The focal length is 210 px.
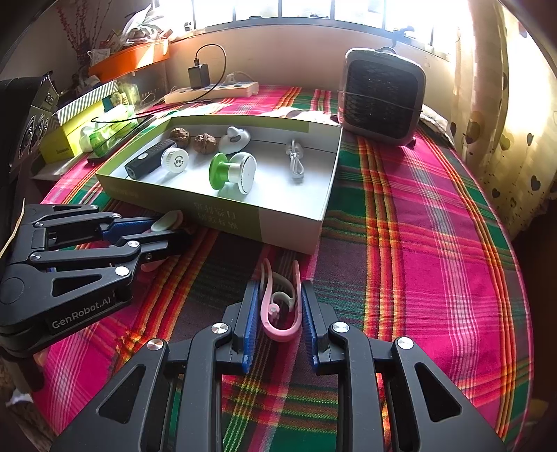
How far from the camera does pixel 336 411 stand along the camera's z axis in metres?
0.081

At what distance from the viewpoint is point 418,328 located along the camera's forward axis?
108 mm

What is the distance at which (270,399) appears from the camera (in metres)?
0.088

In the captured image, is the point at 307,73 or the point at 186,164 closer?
the point at 186,164

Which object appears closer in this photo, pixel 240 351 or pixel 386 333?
pixel 240 351

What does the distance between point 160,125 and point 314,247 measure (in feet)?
0.873

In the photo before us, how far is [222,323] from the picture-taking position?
0.265 ft

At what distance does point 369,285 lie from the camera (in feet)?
0.428

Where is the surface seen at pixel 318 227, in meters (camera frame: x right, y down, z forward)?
(0.024, -0.003, 0.122)

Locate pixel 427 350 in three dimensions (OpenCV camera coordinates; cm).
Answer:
(9.6, 7.5, 9.7)

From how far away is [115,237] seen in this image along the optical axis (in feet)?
0.381

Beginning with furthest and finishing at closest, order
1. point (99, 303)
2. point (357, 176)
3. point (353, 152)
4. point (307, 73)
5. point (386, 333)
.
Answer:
point (307, 73)
point (353, 152)
point (357, 176)
point (386, 333)
point (99, 303)

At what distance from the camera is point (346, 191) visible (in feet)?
0.621

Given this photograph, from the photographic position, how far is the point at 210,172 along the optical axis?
0.166m

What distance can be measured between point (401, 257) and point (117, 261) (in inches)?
7.33

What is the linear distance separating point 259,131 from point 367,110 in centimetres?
14.7

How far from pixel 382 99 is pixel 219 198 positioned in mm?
241

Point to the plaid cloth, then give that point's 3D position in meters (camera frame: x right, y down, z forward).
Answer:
[418,226], at (0.127, -0.006, 0.162)
